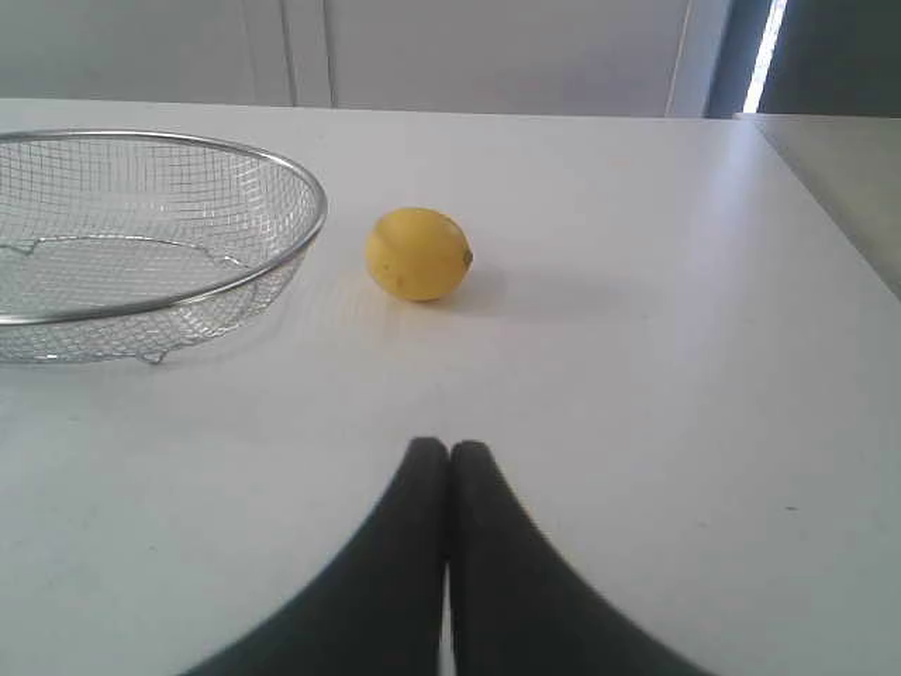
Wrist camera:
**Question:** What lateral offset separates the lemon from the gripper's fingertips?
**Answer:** 1.5 centimetres to the left

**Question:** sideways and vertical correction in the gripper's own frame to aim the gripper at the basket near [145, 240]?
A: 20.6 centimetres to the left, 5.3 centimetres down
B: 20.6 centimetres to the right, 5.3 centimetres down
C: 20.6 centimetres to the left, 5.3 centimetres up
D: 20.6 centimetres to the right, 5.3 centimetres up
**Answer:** A

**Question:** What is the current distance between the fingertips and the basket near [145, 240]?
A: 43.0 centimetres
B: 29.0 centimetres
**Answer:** A

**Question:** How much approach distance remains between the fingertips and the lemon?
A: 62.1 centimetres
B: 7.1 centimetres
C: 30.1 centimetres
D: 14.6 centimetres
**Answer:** C

